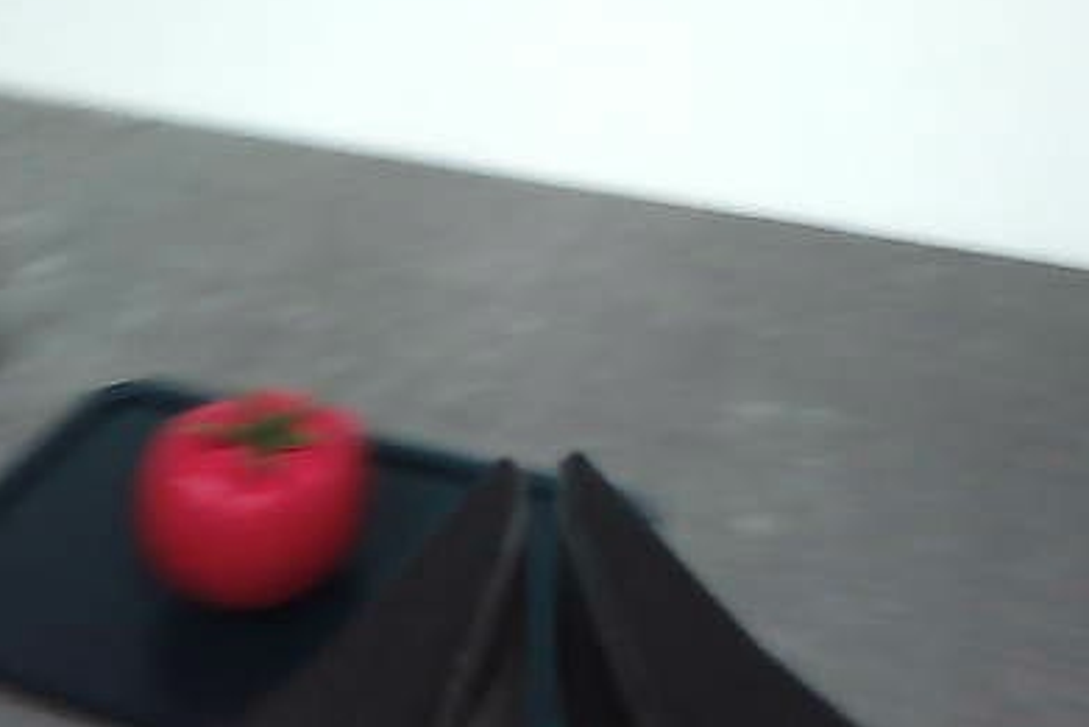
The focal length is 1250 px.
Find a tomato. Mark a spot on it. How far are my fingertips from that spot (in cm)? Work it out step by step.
Where the fingertips would meet: at (544, 498), depth ≈ 12.3 cm
Tomato: at (249, 480), depth ≈ 43.9 cm
Ahead = object depth − fingertip depth = 43.9 − 12.3 = 31.6 cm
Right of the fingertips ≈ -10.1 cm
Down from the fingertips ≈ 7.0 cm
Distance = √(ahead² + right² + down²) = √(31.6² + (-10.1)² + 7.0²) = 33.9 cm
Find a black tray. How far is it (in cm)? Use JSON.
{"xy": [32, 597], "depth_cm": 47.0}
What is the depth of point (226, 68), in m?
0.826
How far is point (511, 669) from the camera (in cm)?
10.4
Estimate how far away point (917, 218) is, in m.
0.726
